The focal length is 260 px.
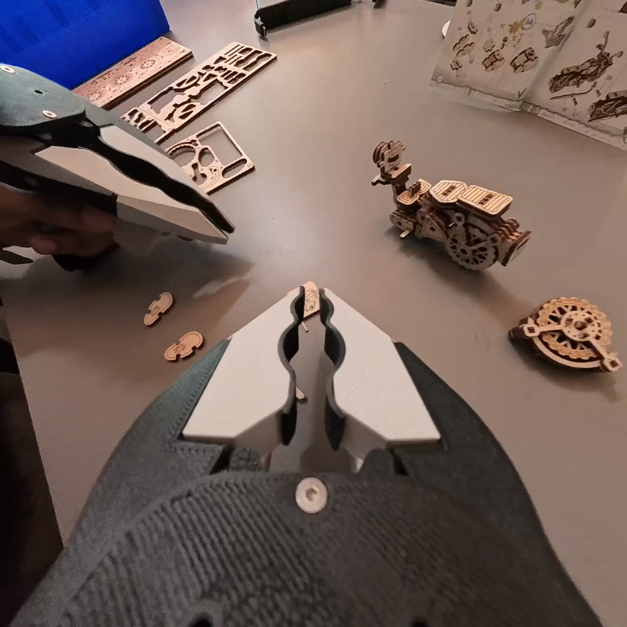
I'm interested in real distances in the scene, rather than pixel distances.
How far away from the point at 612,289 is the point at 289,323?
0.649 ft

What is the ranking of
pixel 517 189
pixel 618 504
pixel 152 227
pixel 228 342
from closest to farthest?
pixel 228 342
pixel 618 504
pixel 152 227
pixel 517 189

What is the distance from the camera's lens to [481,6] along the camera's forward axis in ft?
0.673

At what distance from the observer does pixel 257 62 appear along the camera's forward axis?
33.7 centimetres

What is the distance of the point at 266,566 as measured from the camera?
0.042 metres

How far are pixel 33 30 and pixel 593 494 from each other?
69.0cm

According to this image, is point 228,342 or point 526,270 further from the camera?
point 526,270

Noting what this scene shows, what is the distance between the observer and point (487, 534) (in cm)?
4.5

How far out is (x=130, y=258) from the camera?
9.17 inches

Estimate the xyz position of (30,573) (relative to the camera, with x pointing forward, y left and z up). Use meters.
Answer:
(0.148, 0.159, -0.146)

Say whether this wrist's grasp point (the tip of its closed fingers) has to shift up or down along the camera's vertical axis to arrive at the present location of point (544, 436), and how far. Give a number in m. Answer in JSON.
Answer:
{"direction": "down", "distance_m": 0.077}

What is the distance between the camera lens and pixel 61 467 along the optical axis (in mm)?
167

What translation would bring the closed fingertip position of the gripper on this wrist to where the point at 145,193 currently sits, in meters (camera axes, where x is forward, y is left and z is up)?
(0.007, 0.102, 0.058)

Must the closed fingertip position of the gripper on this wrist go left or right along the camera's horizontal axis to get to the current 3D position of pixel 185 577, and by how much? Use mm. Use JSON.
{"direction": "left", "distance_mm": 20}

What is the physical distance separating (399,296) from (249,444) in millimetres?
143

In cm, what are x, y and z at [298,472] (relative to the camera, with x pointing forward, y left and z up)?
(14.6, 0.8, -8.8)

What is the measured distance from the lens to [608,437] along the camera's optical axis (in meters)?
0.130

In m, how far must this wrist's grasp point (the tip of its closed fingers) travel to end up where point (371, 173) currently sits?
0.141

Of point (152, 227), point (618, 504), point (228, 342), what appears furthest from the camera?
point (152, 227)

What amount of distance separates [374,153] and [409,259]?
0.074 m

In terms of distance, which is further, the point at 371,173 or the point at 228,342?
the point at 371,173

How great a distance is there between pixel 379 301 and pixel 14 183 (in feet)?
0.700

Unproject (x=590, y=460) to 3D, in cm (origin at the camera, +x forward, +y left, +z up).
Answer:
(12.8, -13.5, -7.1)

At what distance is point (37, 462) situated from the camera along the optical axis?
177 mm

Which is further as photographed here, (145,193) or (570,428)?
(145,193)

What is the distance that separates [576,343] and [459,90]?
0.245 m

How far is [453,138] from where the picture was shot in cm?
23.0
